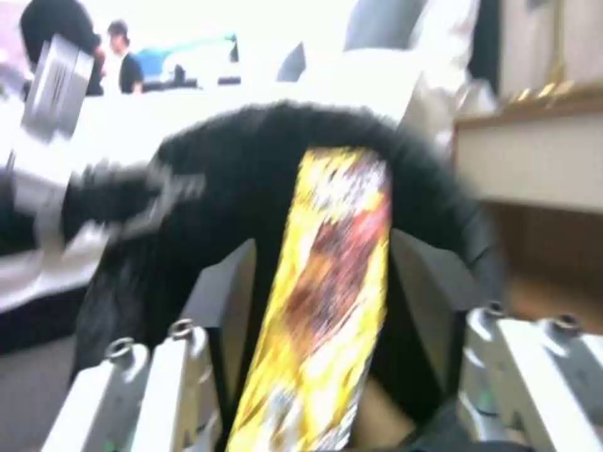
Now find how far the bin at pixel [252, 144] is from the surface at [71, 167].

I get 13.4 cm.

Now find how far the surface at [304, 315] is from the surface at [152, 129].

I get 58.3 cm.

Now find how far the wrapper at pixel [327, 283] is from the surface at [456, 38].

I get 107.6 cm.

Now find how far the surface at [342, 265] is from the surface at [519, 296].

I get 83.9 cm.

what depth is the surface at [453, 217] at

20.8 cm.

Can you see whether the wrapper at pixel [327, 283] or the bin at pixel [252, 144] is farther from the camera?

The bin, it's more distant.

Nearer to camera: the surface at [71, 167], or the surface at [519, 296]?

the surface at [71, 167]

